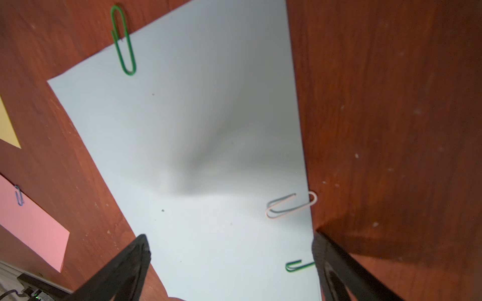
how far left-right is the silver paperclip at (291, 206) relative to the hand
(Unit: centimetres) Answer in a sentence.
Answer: With respect to the gripper tips, the lateral displacement of the silver paperclip at (291, 206) is 3.1 cm to the right.
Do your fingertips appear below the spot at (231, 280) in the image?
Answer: No.
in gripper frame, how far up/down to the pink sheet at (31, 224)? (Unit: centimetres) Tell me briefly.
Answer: Go 9.5 cm down.
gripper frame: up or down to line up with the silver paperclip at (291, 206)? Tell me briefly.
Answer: It's up in the gripper's frame.
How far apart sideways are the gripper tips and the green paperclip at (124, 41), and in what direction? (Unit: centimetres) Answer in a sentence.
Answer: The horizontal offset in the image from the tool tip to the green paperclip at (124, 41) is 5.5 cm to the left.
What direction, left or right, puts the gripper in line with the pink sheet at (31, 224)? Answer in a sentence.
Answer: Relative to my fingers, the pink sheet at (31, 224) is on my left.
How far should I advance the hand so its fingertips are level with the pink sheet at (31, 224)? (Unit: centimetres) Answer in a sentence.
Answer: For the fingertips to be even with the pink sheet at (31, 224), the arm must advance 9.1 cm.
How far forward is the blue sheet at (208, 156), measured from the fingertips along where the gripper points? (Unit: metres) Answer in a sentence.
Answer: In the pointing direction, the distance still to close between the jaws and the blue sheet at (208, 156) is 0.021 m.
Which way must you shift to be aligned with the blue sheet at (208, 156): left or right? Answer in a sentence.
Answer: To reach the blue sheet at (208, 156), the hand has to go left.
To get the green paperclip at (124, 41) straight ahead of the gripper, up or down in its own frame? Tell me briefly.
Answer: Go up.
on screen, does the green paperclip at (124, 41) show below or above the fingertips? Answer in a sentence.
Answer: The green paperclip at (124, 41) appears above the fingertips in the camera image.
